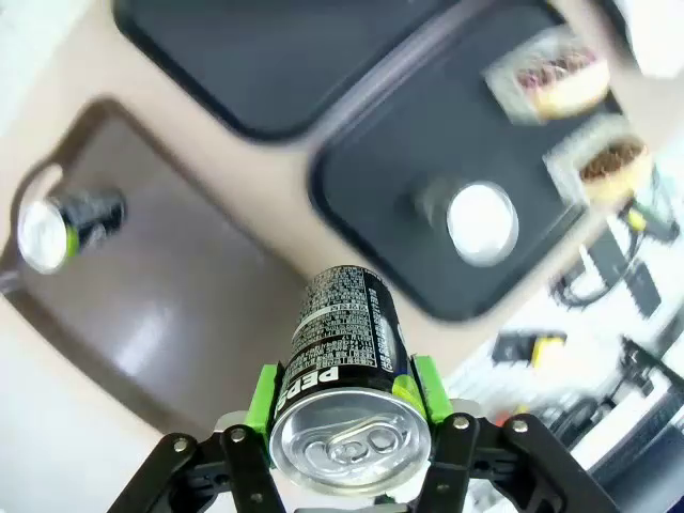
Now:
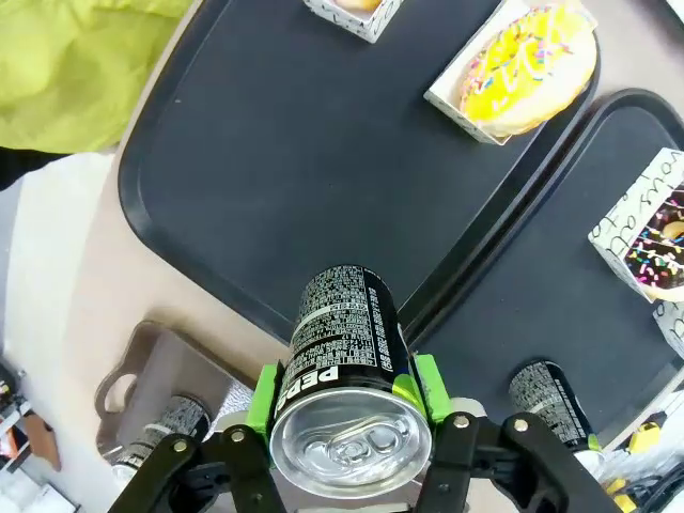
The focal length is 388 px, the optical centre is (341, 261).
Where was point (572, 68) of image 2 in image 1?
out of view
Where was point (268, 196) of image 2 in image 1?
out of view
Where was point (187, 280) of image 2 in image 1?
[147, 66]
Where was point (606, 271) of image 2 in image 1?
[498, 106]
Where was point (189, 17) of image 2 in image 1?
out of view
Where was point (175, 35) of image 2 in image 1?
out of view
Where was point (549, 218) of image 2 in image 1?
[450, 51]
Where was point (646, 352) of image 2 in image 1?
[540, 197]
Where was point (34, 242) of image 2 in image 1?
out of view
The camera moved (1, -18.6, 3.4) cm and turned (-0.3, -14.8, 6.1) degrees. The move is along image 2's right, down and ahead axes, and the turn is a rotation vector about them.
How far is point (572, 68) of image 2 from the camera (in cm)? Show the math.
In image 1: out of view, so can't triangulate
Depth by eye ≈ 13.8 cm
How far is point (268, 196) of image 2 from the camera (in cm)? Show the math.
In image 1: out of view, so can't triangulate
Depth by eye ≈ 27.3 cm
